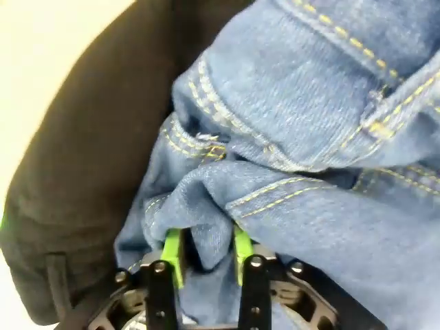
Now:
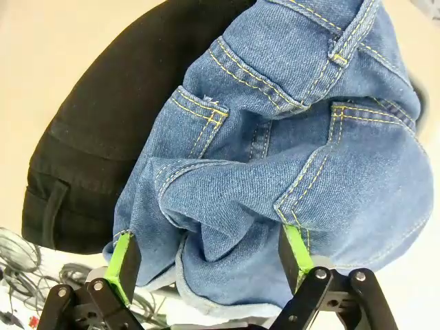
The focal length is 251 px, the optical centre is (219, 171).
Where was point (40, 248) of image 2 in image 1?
hidden
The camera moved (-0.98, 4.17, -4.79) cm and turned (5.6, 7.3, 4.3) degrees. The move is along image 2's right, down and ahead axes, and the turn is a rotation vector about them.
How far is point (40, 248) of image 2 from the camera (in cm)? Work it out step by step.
Match in image 1: hidden, so can't triangulate
Depth ≈ 60.0 cm
